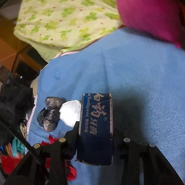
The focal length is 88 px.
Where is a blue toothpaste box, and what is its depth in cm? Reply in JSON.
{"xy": [97, 128], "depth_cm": 9.3}
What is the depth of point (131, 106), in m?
0.126
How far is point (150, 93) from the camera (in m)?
0.116
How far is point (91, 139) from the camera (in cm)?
8.7
